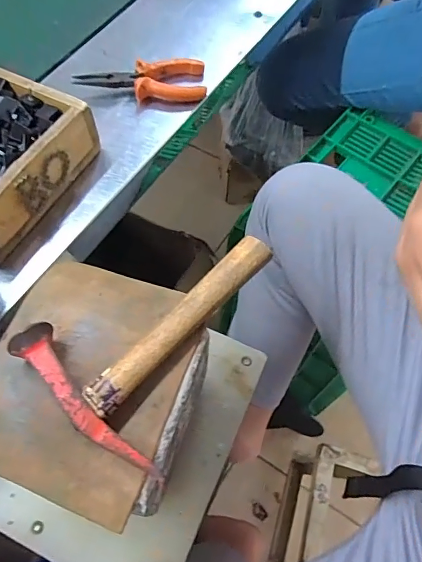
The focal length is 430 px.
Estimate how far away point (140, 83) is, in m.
0.505
